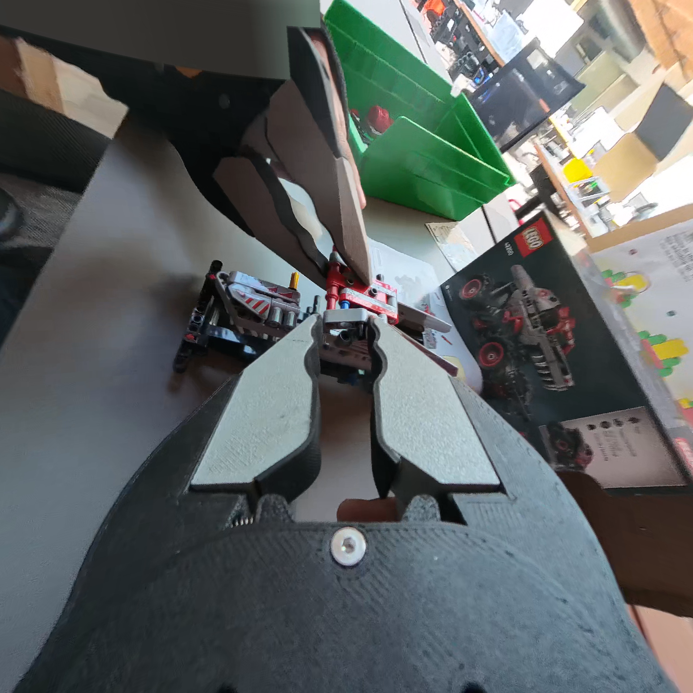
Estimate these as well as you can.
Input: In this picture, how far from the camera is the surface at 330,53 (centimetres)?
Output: 16.1 centimetres
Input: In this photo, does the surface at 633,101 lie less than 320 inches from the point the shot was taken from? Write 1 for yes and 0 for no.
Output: 1
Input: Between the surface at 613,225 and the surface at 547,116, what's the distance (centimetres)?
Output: 117.9 centimetres
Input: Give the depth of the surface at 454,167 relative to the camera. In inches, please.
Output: 15.3 inches
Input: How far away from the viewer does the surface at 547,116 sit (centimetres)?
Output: 120.4 centimetres
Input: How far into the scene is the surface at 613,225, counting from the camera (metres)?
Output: 1.918 metres
